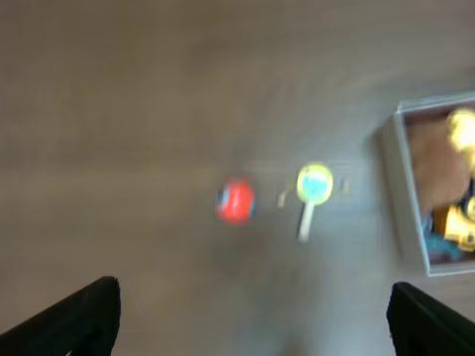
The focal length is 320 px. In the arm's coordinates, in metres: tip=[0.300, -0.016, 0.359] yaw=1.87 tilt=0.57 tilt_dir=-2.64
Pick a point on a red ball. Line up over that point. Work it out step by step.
Red ball: pixel (237, 202)
Where the gripper would land: (290, 230)
Offset right in the picture: about -0.074 m
Offset up in the picture: about 0.039 m
Picture right, in the arm's axes = (cos(yaw), sin(yaw)) = (cos(1.87), sin(1.87)) = (-0.295, 0.956)
Picture up, in the arm's axes = (-sin(yaw), cos(yaw)) = (-0.956, -0.295)
Move = offset right * picture right + offset up * picture up = -0.074 * (-0.295, 0.956) + 0.039 * (-0.956, -0.295) = (-0.015, -0.082) m
New position = tip + move = (0.300, -0.016) + (-0.015, -0.082) = (0.285, -0.098) m
Length of the move = sqrt((-0.015)^2 + (-0.082)^2) = 0.083 m
Lined up before the move (within 0.02 m)? 0.083 >= 0.02, so no
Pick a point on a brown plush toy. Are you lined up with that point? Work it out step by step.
Brown plush toy: pixel (440, 168)
Where the gripper would land: (290, 230)
Offset right in the picture: about 0.174 m
Offset up in the picture: about 0.077 m
Picture right, in the arm's axes = (cos(yaw), sin(yaw)) = (cos(1.87), sin(1.87)) = (-0.295, 0.956)
Picture up, in the arm's axes = (-sin(yaw), cos(yaw)) = (-0.956, -0.295)
Move = offset right * picture right + offset up * picture up = 0.174 * (-0.295, 0.956) + 0.077 * (-0.956, -0.295) = (-0.125, 0.144) m
New position = tip + move = (0.300, -0.016) + (-0.125, 0.144) = (0.175, 0.128) m
Length of the move = sqrt((-0.125)^2 + 0.144^2) = 0.191 m
Lined up (within 0.02 m)? 0.191 >= 0.02, so no
